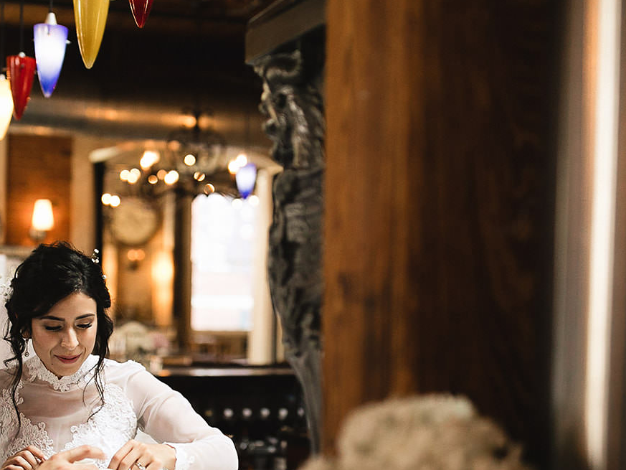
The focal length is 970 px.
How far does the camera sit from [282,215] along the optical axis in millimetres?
1450

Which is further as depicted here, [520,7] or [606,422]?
[520,7]

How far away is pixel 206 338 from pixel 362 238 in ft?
41.5

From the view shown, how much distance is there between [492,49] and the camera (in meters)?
1.30

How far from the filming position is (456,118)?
127cm

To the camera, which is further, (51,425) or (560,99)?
(51,425)

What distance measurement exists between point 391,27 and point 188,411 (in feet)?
6.12

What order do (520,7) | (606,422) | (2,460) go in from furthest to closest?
(2,460), (520,7), (606,422)

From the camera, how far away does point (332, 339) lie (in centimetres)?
126

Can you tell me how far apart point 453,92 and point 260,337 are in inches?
392

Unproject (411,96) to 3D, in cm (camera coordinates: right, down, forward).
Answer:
(12, -17, 123)

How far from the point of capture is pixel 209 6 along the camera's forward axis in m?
8.07

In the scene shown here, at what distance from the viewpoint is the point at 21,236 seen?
366 inches

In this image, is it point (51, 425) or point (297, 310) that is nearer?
point (297, 310)

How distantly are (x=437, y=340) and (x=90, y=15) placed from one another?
2.37m

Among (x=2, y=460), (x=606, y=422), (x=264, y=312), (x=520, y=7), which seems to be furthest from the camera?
(x=264, y=312)

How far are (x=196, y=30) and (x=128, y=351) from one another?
3.84 meters

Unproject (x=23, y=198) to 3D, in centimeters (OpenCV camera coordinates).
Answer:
(-285, -36, 938)

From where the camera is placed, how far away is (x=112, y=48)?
872cm

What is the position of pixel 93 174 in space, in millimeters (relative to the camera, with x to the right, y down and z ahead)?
(-2311, -636, 10096)

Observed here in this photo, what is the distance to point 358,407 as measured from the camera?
47.9 inches

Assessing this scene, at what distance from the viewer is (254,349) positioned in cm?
1113

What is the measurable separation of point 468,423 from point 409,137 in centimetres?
38
